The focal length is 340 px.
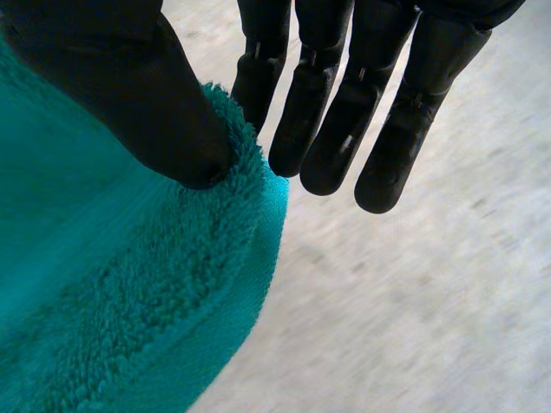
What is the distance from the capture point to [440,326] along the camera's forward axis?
509mm

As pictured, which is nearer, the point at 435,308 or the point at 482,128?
the point at 435,308

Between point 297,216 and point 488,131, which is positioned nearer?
point 297,216

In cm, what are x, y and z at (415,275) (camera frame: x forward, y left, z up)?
(53.8, -21.9, -10.8)

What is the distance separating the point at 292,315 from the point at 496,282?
1.106ft

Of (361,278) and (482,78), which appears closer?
(361,278)

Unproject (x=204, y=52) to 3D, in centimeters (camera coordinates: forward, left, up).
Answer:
(66.6, 14.0, 30.3)

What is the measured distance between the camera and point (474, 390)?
1.569 ft

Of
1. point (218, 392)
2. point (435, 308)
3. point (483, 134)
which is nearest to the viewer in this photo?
point (218, 392)

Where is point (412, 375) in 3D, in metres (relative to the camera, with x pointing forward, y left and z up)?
(0.477, -0.191, -0.236)

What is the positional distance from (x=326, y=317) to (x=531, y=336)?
31.7cm

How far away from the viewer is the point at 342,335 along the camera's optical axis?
1.602 ft

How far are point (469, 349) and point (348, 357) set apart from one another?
184mm

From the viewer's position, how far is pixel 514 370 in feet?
1.624

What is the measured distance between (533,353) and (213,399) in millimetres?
469

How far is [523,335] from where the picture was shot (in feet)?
1.700

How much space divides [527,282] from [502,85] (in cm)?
43.0

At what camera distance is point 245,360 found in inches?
18.11

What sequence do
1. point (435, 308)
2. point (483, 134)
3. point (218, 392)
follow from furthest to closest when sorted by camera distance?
1. point (483, 134)
2. point (435, 308)
3. point (218, 392)

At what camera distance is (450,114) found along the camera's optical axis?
0.683 meters

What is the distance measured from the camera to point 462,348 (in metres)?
0.500

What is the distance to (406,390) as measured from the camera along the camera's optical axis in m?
0.468

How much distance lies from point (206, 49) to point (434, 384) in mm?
689
